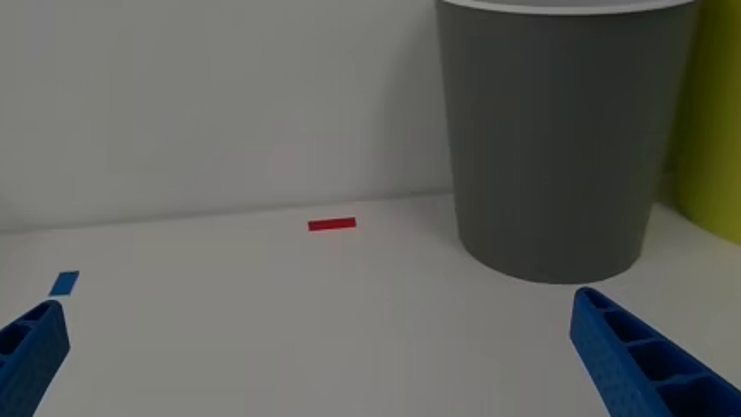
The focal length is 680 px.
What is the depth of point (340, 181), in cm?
69.2
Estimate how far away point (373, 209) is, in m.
0.682
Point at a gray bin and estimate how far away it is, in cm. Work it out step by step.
Position in the image: (560, 112)
Edge pixels: (447, 120), (672, 120)
Span in pixels = 672 - 447 = 225 px
Physical span ≈ 16.9 cm
Distance from the camera = focal length * physical span / span in pixels = 680 * 16.9 / 225 = 51.1 cm
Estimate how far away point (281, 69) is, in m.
0.642
